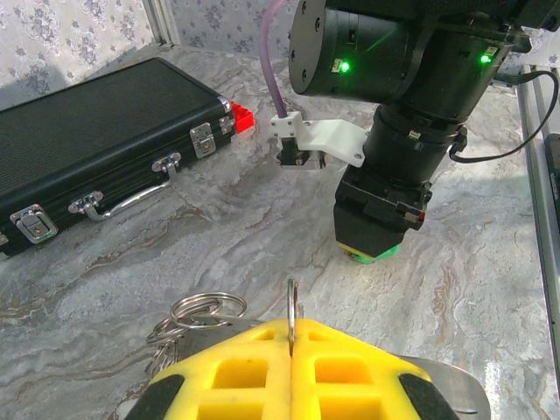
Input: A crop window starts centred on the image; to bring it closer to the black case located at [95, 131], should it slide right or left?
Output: Left
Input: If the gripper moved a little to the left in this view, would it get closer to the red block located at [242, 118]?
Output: Yes
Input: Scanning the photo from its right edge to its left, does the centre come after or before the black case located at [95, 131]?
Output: Before
